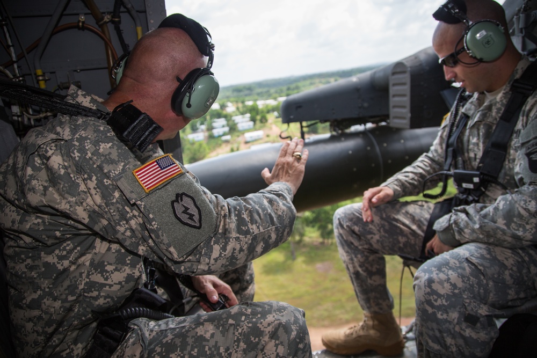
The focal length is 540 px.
Question: I'd like to know which is nearer the camera: the headset ear cup near (x=197, y=94) or the camouflage trousers near (x=377, y=244).
Answer: headset ear cup

Question: I need the width of the green aviation headset near (x=197, y=79). Report lengths in millimetres.
Answer: 194

Question: Please, the length of the headset ear cup near (x=197, y=94)? Report lengths in millimetres.
Answer: 105

Question: How wide does the hand have to open to take the headset ear cup near (x=197, y=94)? Report lengths in millimetres.
Answer: 75

